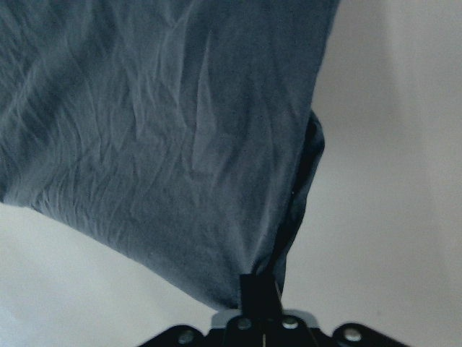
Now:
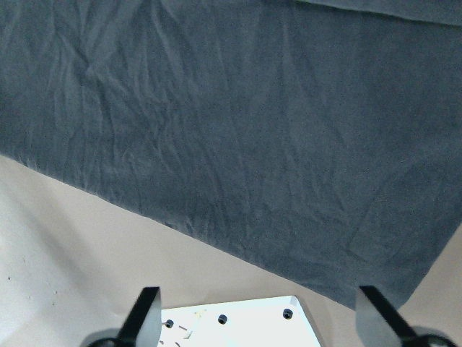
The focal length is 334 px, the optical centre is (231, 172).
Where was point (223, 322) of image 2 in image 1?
out of view
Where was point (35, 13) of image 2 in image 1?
out of view
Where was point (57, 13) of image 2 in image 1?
out of view
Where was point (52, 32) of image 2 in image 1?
out of view
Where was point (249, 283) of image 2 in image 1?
out of view
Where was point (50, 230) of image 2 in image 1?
out of view
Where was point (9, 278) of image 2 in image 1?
out of view
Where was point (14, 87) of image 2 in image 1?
out of view
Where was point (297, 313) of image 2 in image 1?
out of view
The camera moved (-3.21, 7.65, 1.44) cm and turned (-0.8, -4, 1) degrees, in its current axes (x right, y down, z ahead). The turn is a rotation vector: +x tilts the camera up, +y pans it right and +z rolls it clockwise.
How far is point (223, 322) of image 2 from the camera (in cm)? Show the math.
In image 1: out of view, so can't triangulate
Depth ≈ 40.2 cm
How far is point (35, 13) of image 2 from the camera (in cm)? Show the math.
In image 1: out of view, so can't triangulate
Depth ≈ 30.6 cm
